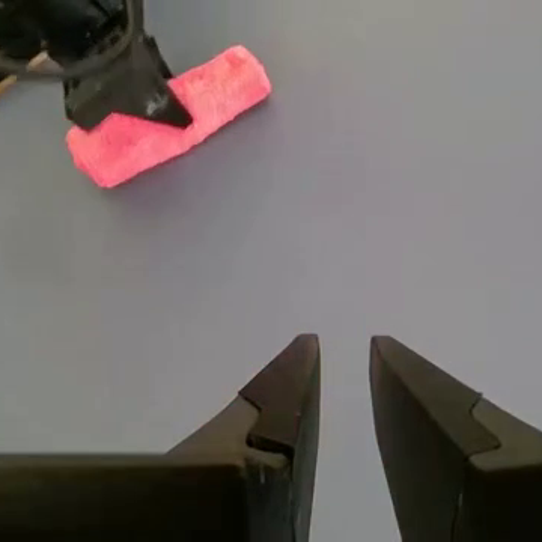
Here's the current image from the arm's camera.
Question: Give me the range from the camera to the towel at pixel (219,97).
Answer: approx. 0.395 m

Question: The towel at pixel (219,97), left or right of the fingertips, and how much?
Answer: 0.074 m to the left

